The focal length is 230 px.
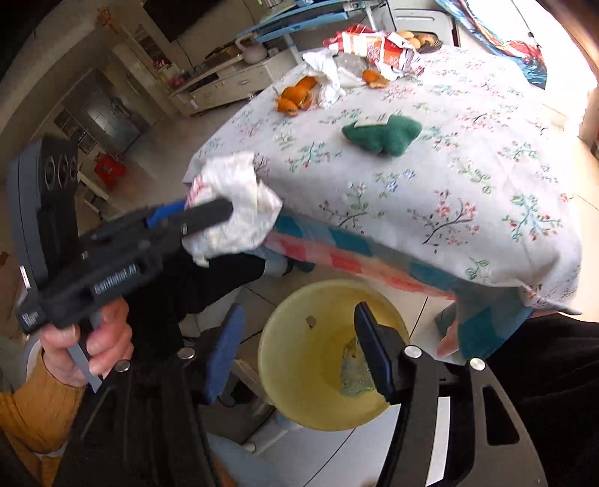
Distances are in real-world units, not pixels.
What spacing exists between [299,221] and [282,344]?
20.8cm

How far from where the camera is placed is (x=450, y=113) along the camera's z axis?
0.17 metres

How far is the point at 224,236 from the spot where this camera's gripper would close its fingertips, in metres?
0.07

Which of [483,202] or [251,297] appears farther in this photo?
[251,297]

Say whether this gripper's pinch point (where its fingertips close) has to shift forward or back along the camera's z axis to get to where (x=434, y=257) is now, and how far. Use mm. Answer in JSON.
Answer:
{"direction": "forward", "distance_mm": 27}

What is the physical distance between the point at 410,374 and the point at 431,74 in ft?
1.24

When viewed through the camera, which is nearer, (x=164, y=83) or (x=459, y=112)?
(x=459, y=112)

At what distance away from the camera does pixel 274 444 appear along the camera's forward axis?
41.8 centimetres

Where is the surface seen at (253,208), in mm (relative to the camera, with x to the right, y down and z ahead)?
(-31, -29, 154)

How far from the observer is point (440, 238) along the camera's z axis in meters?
0.14

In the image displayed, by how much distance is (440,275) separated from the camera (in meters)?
0.21

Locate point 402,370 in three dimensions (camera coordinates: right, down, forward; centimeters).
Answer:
(3.7, 4.3, 6.9)

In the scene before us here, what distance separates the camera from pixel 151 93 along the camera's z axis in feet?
8.28

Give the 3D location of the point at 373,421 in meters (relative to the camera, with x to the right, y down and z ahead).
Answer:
(0.165, 0.378, 0.391)

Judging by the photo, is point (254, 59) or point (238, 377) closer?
point (238, 377)

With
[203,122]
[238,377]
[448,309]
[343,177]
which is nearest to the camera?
[343,177]

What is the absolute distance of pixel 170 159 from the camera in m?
1.74

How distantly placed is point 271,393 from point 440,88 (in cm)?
47.3

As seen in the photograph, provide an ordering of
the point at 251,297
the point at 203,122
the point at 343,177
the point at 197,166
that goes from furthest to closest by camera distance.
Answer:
the point at 203,122 → the point at 251,297 → the point at 197,166 → the point at 343,177

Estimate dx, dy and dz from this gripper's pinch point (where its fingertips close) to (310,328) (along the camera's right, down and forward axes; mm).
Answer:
(19, 111, 297)

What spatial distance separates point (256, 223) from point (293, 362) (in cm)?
33.6

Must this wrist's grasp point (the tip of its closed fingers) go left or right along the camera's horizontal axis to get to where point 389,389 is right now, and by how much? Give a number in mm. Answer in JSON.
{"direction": "right", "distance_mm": 29}

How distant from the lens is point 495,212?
109mm

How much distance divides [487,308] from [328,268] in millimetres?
473

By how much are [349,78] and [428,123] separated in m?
0.13

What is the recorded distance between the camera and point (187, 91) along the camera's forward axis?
5.781 feet

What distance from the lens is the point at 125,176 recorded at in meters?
2.46
